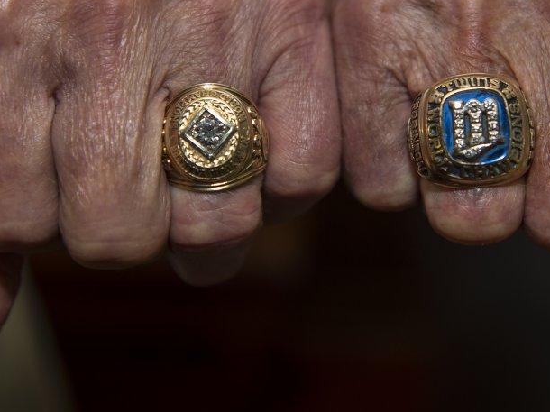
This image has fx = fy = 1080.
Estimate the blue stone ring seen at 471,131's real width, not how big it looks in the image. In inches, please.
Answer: 1.0 inches.
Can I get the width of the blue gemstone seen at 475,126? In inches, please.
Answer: 0.5 inches.
